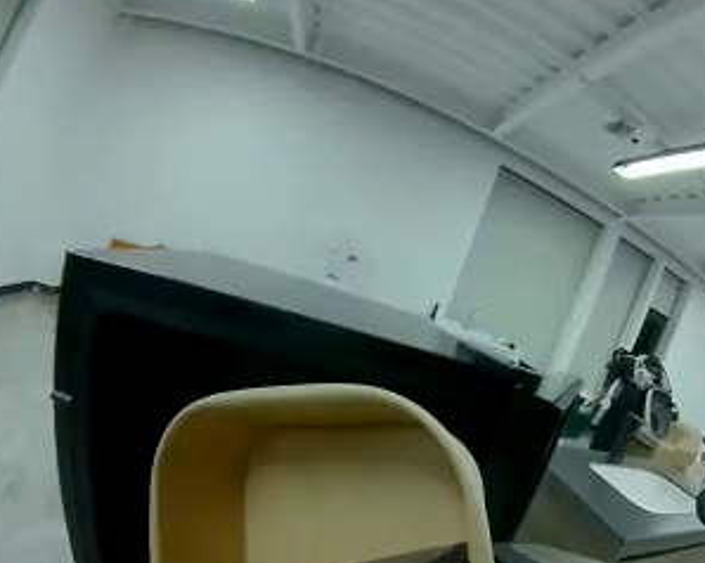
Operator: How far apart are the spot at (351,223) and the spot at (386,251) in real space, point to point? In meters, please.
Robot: 0.410 meters.
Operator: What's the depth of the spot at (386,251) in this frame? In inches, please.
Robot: 134.2 inches.
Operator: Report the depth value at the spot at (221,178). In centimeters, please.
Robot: 333.8 centimeters.
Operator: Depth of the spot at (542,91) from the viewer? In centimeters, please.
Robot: 239.6 centimeters.
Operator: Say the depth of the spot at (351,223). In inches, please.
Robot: 133.4 inches.
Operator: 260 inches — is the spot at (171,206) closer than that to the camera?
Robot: Yes.
